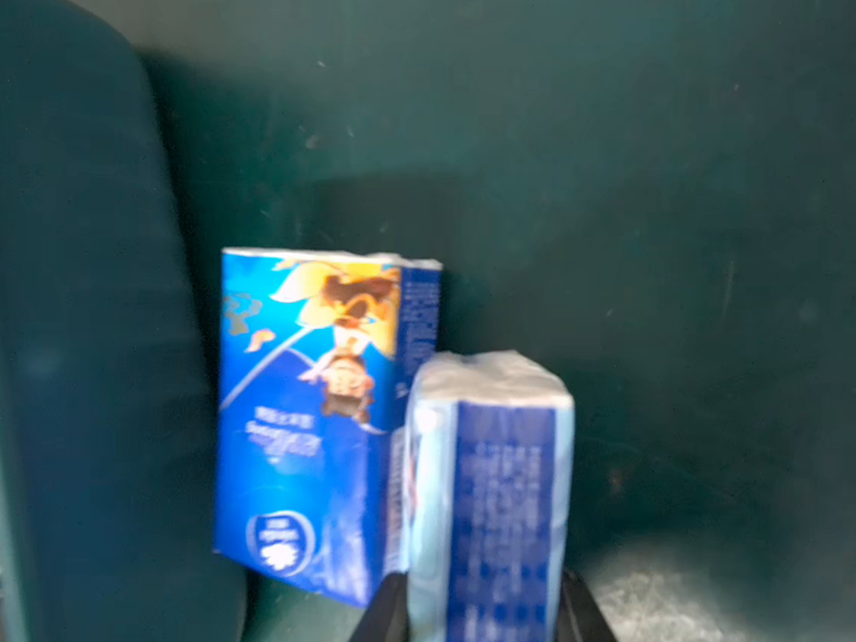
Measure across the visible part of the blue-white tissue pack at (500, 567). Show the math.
True size ≈ 2.2 cm
Edges: (409, 565), (560, 569)
Size in pixels = √((560 − 409)² + (569 − 565)²) = 151 px
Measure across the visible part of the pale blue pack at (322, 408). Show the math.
True size ≈ 7.3 cm
Edges: (311, 590), (332, 252)
Size in pixels = √((332 − 311)² + (590 − 252)²) = 339 px
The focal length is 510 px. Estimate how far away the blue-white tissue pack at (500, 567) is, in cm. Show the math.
Depth = focal length × true size ÷ size in pixels = 510 × 2.2 ÷ 151 = 7.4 cm
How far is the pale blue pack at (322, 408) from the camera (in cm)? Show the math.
Depth = focal length × true size ÷ size in pixels = 510 × 7.3 ÷ 339 = 11.0 cm
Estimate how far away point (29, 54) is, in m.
0.13
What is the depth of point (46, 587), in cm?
10.5
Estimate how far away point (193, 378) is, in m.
0.16
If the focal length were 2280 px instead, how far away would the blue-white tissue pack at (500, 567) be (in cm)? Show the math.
Depth = focal length × true size ÷ size in pixels = 2280 × 2.2 ÷ 151 = 33.2 cm
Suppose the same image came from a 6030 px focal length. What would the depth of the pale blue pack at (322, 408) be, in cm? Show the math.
Depth = focal length × true size ÷ size in pixels = 6030 × 7.3 ÷ 339 = 129.8 cm
